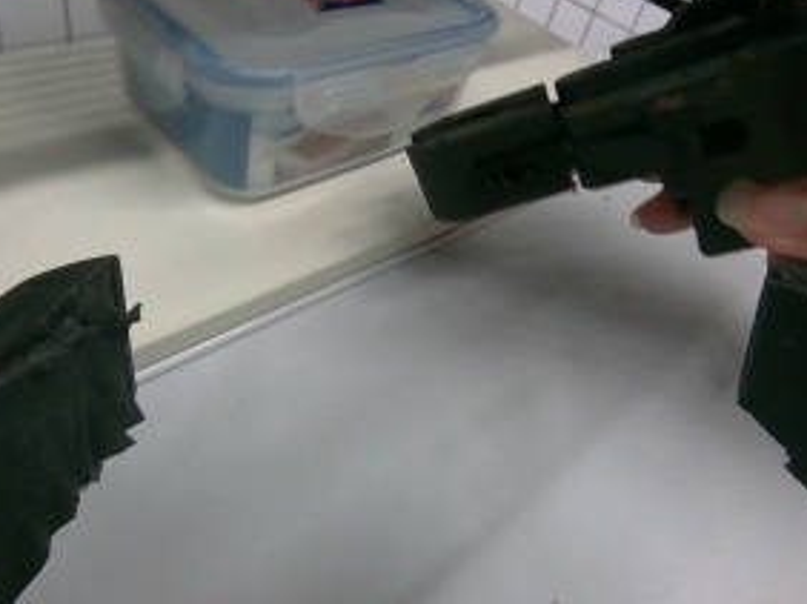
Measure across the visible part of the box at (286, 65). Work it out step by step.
Physical span ~ 12.1 cm
Endpoints: (128, 79), (481, 50)
Apparent span = sqrt((481 - 128)**2 + (79 - 50)**2) = 354 px
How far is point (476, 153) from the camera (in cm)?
16.2
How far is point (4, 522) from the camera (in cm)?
6.3
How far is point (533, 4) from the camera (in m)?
0.406
